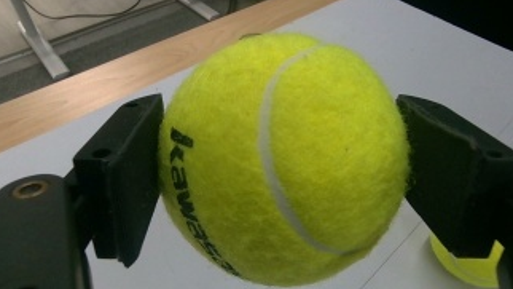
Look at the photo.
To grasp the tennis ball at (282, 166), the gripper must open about 66 mm.
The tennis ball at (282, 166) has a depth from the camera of 76 mm.
